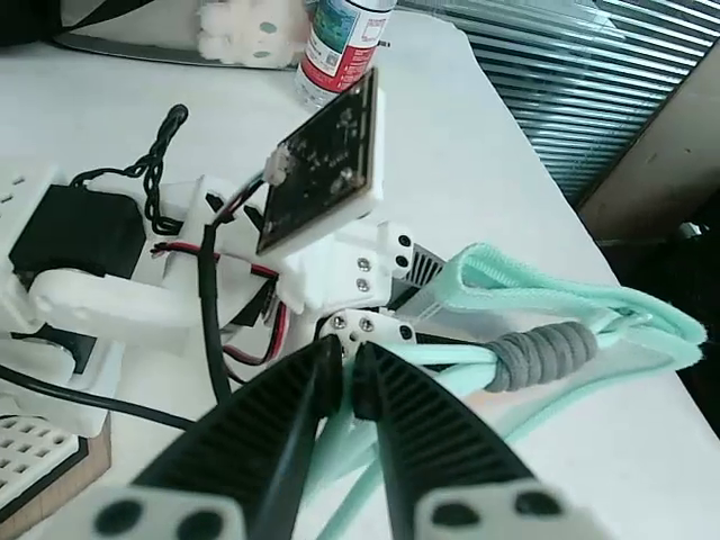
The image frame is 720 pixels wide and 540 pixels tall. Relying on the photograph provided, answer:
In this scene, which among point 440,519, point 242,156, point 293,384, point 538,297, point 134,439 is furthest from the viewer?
point 242,156

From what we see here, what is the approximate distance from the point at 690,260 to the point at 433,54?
0.475 m

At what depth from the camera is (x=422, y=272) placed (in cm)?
22.3

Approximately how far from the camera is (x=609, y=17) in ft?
2.754

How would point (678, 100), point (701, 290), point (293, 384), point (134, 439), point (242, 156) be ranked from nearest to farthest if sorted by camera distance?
point (293, 384) < point (134, 439) < point (242, 156) < point (701, 290) < point (678, 100)

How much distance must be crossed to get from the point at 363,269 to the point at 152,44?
0.394 meters

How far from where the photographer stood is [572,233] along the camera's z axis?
21.53 inches

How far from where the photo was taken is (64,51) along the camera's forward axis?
1.377 ft

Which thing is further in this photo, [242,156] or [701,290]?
[701,290]

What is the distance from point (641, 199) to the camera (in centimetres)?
133.2

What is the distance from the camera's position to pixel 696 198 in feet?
4.454

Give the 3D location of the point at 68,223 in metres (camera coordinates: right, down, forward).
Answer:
(-0.106, -0.017, 0.178)

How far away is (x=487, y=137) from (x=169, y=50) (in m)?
0.340

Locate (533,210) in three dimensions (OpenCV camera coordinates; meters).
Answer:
(0.172, -0.063, 0.541)

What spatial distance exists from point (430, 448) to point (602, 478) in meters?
0.379

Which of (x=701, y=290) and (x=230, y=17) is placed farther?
(x=701, y=290)

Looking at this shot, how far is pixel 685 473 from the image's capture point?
0.441 metres

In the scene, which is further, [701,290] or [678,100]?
[678,100]

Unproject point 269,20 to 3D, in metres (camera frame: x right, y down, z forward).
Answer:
(-0.094, -0.230, 0.469)

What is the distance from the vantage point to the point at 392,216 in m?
0.460

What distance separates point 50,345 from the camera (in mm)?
201

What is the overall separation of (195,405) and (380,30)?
0.345m

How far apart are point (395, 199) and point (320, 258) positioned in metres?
0.302
